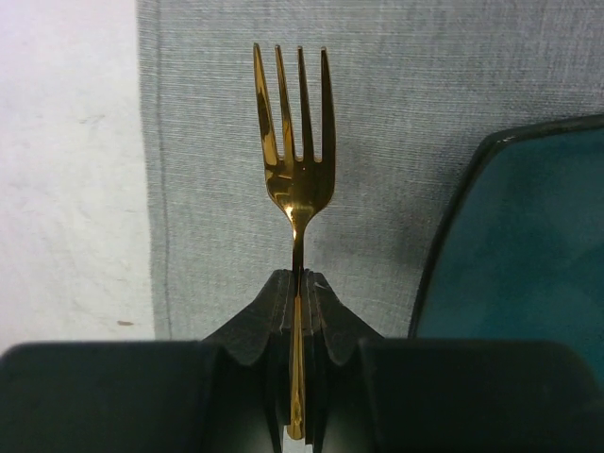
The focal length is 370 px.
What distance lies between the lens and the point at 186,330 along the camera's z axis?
212 millimetres

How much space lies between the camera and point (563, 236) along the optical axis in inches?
5.06

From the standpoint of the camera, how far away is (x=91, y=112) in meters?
0.178

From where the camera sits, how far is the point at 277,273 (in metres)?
0.135

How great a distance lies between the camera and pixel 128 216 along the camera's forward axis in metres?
0.194

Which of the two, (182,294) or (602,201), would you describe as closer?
(602,201)

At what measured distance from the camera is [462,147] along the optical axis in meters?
0.135

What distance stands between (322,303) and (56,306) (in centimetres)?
21.7

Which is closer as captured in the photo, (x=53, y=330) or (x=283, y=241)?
(x=283, y=241)

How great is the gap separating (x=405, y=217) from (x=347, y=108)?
0.049 m

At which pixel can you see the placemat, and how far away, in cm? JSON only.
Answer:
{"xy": [396, 142], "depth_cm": 14.1}

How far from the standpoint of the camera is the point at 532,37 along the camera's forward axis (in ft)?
0.387

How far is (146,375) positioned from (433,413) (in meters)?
0.023

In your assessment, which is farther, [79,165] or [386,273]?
[79,165]

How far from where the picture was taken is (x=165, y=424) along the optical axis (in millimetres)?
28

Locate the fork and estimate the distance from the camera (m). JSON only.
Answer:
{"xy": [298, 189], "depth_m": 0.124}

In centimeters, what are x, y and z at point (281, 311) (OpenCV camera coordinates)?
(-0.5, 2.2, 9.6)

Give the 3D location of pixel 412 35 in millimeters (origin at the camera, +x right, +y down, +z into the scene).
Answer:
(39, -66, 128)

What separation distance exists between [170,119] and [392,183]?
0.334ft
